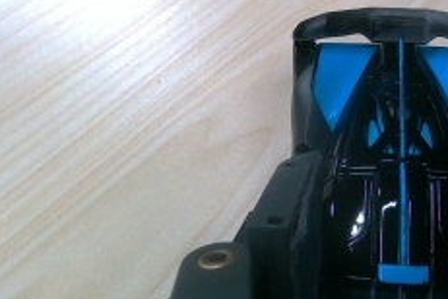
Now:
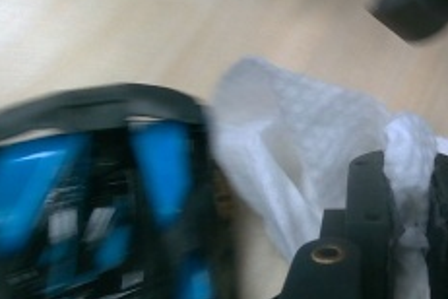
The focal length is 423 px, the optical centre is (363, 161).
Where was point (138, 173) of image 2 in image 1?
[434, 85]
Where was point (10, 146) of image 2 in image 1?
[330, 44]
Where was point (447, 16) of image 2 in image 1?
moved
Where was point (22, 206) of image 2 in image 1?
[337, 94]
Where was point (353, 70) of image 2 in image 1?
out of view
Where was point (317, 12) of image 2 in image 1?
out of view
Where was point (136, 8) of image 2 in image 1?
out of view
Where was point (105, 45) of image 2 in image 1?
out of view
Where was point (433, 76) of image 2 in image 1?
out of view
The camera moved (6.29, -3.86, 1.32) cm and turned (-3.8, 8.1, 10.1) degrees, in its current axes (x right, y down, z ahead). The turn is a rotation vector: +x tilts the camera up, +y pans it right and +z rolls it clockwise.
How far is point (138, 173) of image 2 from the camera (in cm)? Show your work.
Match in image 1: (434, 85)
Lens distortion: small
With the camera's turn undone = (434, 85) rotated by (3.8, -8.1, -10.1) degrees = (358, 51)
Parallax in x = 358 - 138 = 220 px
Pixels from centre = 358 - 363 = -5 px
Depth = (focal length * move right - pixels from centre * move ahead) / parallax = (423 * 6.29 - (-5) * 1.32) / 220 = (2660.67 - (-6.6)) / 220 = 2667.27 / 220 = 12.1 cm
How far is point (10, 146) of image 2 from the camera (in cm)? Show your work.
Match in image 1: (330, 44)
Lens distortion: small
With the camera's turn undone = (330, 44) rotated by (3.8, -8.1, -10.1) degrees = (244, 23)
Parallax in x = 244 - 10 = 234 px
Pixels from centre = 244 - 363 = -119 px
Depth = (focal length * move right - pixels from centre * move ahead) / parallax = (423 * 6.29 - (-119) * 1.32) / 234 = (2660.67 - (-157.08)) / 234 = 2817.75 / 234 = 12.0 cm
